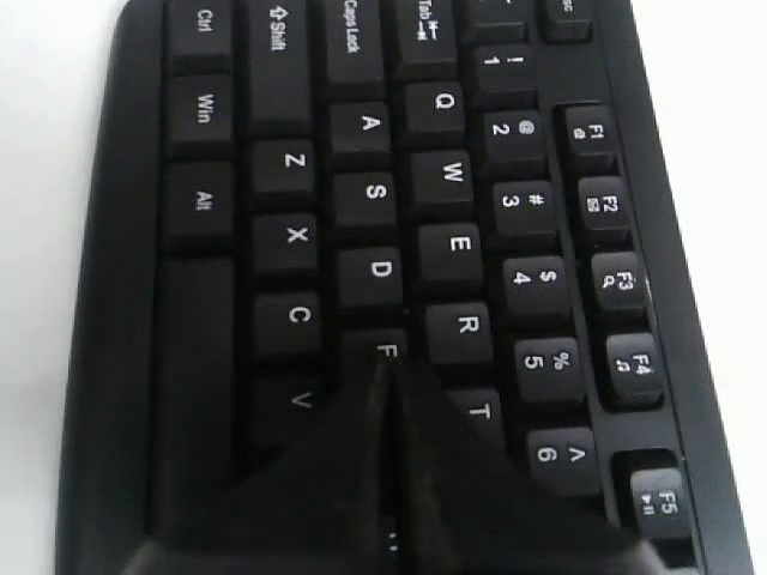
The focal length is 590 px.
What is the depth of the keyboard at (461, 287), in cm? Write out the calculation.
Physical span ≈ 14.3 cm
Endpoints: (80, 287), (690, 287)
Span in the image = 690 - 80 = 610 px
Distance from the camera = focal length × physical span / span in the image = 590 × 14.3 / 610 = 13.8 cm
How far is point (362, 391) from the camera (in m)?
0.099
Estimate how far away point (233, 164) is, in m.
0.143
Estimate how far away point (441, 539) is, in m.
0.054
